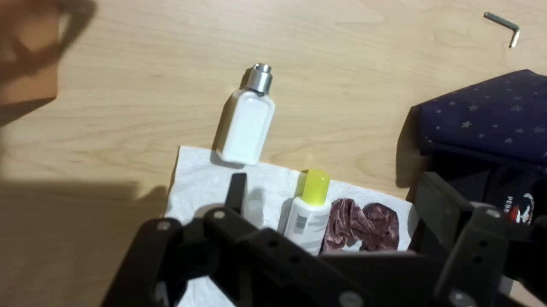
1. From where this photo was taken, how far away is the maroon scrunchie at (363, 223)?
about 311 millimeters
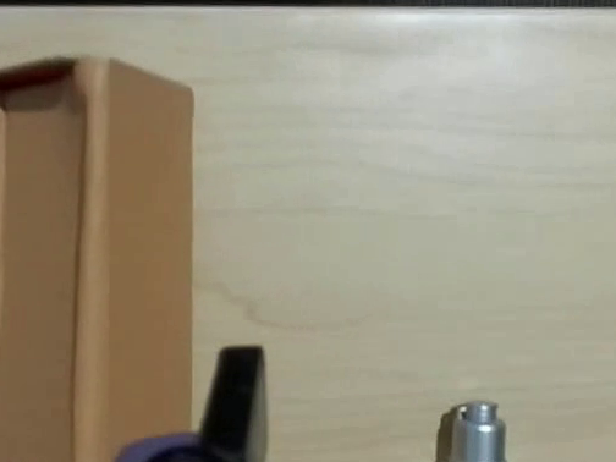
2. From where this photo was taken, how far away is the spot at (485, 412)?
about 287 millimeters
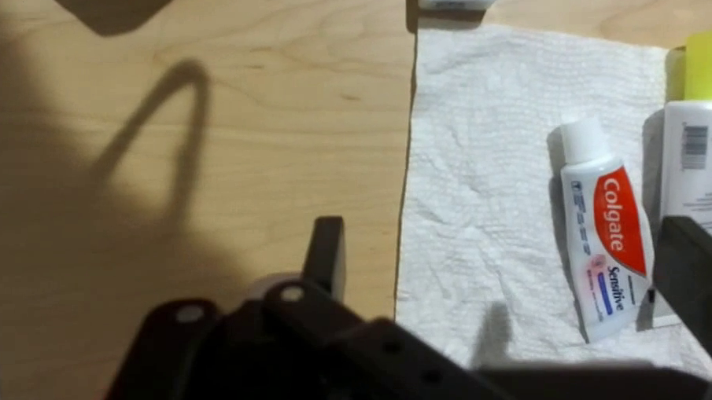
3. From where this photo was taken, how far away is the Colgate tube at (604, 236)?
about 239 millimeters
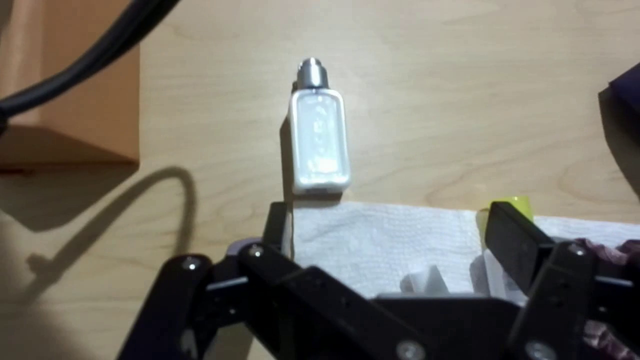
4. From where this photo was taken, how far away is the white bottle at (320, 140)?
about 197 millimeters
